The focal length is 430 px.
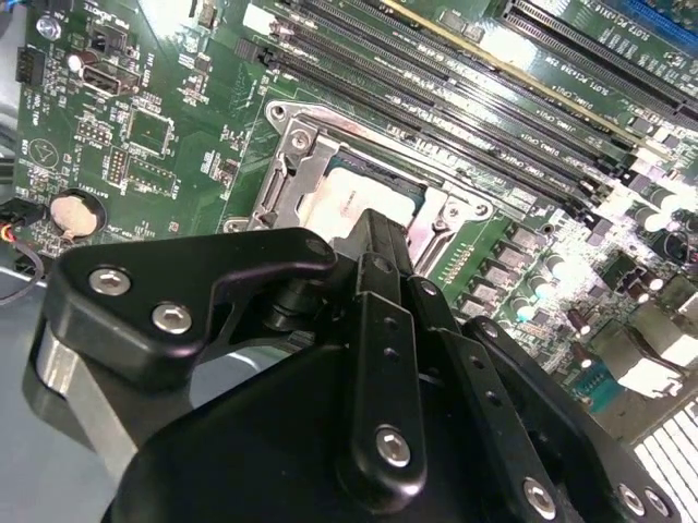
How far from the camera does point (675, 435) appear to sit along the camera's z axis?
0.19 metres

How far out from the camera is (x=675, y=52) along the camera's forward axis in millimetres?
157

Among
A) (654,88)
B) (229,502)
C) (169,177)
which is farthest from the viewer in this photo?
(169,177)

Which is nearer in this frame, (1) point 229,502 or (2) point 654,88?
(1) point 229,502

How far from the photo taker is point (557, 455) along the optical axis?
96mm

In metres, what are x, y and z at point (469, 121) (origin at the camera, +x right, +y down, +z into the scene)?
(0.048, -0.054, 0.169)

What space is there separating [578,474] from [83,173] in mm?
207

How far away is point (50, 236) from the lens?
0.20 metres

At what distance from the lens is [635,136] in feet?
0.56

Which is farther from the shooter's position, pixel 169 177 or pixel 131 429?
pixel 169 177

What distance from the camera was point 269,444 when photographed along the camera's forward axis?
0.07m

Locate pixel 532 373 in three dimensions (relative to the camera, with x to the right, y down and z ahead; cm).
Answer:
(4.7, 2.9, 11.0)

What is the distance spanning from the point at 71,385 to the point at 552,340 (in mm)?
215

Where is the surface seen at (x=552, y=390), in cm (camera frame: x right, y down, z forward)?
(5.1, 3.3, 10.6)

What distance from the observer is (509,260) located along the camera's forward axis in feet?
0.63

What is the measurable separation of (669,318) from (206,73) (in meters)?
0.22

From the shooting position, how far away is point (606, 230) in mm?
172

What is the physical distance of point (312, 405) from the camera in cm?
7.5

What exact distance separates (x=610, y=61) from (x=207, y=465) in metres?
0.17

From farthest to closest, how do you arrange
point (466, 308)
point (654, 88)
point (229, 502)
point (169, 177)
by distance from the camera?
point (466, 308) > point (169, 177) > point (654, 88) > point (229, 502)

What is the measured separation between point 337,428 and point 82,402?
42 millimetres

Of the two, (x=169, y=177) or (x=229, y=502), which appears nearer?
(x=229, y=502)
